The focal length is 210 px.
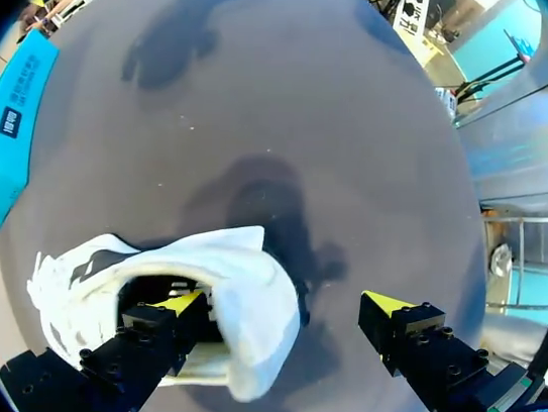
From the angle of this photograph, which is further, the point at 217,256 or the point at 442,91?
the point at 442,91

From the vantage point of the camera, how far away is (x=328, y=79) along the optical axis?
0.629 ft

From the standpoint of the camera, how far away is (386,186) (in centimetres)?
18.4

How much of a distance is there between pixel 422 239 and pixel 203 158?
231mm

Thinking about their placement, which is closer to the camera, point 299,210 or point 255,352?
point 255,352

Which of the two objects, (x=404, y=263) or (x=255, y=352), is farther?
(x=404, y=263)

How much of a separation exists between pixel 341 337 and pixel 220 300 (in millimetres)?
160

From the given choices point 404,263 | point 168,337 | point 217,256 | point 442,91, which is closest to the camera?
point 168,337

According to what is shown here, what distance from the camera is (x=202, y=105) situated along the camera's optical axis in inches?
7.24

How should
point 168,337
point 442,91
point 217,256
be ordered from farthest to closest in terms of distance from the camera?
point 442,91 → point 217,256 → point 168,337

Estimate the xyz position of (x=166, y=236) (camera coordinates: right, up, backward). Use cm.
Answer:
(-9.7, -2.7, -17.3)

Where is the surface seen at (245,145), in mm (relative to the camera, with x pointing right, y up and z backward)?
(-25, 53, -182)

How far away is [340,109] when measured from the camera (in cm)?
18.9

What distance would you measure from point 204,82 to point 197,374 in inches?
9.52

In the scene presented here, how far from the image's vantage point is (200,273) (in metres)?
0.083

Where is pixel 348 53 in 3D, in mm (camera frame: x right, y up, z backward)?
(86, 185, -197)

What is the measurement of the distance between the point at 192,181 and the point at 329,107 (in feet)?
0.480

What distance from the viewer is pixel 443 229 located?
0.184m

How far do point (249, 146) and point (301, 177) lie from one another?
0.052 m

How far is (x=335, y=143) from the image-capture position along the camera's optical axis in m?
0.186

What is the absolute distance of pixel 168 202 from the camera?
0.576ft

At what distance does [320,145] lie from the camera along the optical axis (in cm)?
18.5

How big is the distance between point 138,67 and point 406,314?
338 millimetres
